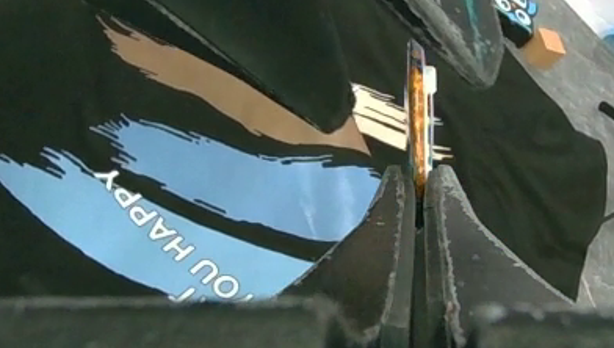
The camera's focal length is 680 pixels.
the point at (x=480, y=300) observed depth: 7.7 cm.
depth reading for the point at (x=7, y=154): 28.7 cm.
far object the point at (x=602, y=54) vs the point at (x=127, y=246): The point at (x=602, y=54).
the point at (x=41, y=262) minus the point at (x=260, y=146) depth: -9.8 cm.
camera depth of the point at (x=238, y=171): 36.9 cm.
